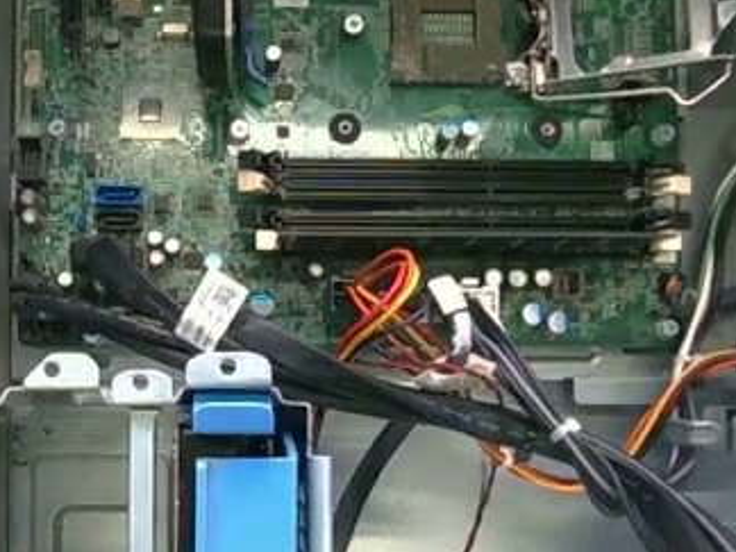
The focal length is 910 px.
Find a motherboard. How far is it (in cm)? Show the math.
Pixel: (287, 12)
Edge pixels: (17, 81), (653, 81)
Apparent size = 653 − 17 = 636 px
Real size ≈ 23.0 cm
Distance = focal length × real size ÷ apparent size = 910 × 23.0 ÷ 636 = 32.9 cm
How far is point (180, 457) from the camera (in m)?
0.189
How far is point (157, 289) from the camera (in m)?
0.263
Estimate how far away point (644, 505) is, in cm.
26.1
